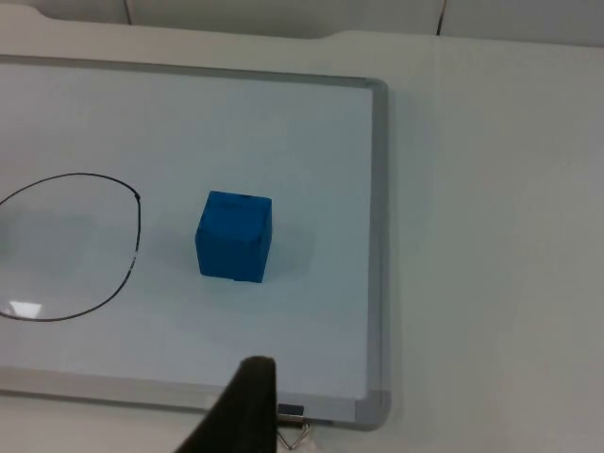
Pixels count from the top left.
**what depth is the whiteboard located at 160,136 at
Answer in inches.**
approx. 22.2 inches

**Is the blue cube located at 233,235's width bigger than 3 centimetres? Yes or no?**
yes

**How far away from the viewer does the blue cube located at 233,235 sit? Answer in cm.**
approx. 41.7 centimetres

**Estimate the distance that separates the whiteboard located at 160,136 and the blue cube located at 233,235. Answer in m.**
approx. 0.198 metres

